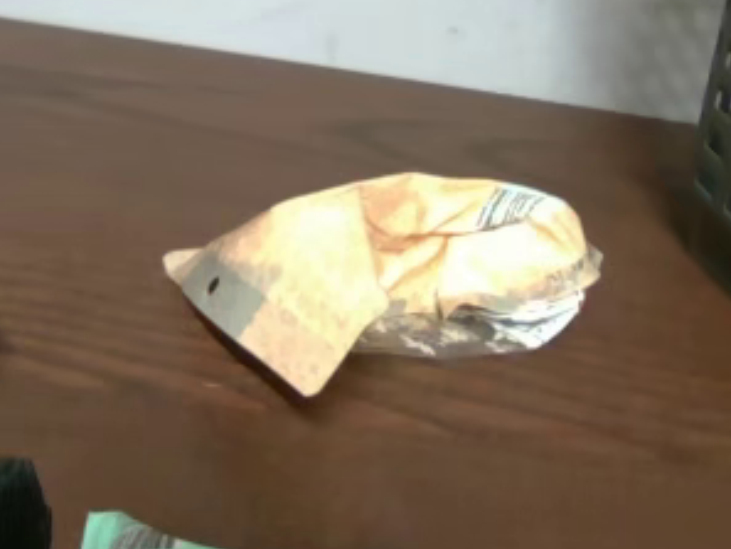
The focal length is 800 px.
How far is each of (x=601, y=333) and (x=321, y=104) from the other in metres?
0.264

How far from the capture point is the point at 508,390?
1.136 ft

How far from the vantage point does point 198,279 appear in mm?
344

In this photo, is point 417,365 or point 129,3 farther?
point 129,3

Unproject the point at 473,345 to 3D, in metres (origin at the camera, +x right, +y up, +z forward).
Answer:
(0.049, -0.032, 0.360)

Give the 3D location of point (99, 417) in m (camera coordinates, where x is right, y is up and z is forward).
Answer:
(-0.099, -0.053, 0.312)

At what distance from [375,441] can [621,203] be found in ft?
0.846

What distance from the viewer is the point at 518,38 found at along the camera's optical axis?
22.76 inches

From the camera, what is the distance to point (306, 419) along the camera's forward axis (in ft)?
1.052

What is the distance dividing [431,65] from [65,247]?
1.040 feet

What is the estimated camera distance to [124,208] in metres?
0.423

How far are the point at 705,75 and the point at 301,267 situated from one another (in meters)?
0.421

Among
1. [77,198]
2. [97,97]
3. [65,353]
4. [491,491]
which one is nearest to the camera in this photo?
[491,491]

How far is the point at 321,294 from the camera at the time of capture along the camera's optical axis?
11.66 inches

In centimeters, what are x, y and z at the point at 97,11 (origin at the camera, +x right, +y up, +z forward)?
(-19.8, 19.6, 59.8)

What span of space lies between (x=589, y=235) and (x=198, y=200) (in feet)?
0.724

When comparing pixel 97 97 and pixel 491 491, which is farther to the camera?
pixel 97 97

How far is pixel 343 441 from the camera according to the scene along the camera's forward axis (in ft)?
1.028

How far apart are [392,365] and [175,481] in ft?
0.339

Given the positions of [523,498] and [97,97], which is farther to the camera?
[97,97]

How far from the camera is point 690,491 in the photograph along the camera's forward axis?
31.1 centimetres

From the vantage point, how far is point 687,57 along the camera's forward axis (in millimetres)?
574

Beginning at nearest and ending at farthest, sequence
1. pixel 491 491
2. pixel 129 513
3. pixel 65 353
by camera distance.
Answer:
1. pixel 129 513
2. pixel 491 491
3. pixel 65 353
